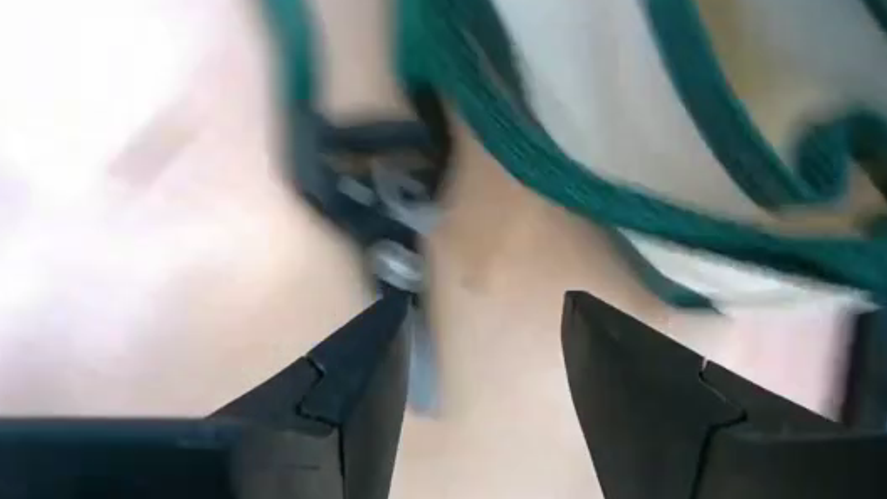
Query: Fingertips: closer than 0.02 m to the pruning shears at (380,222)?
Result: nope
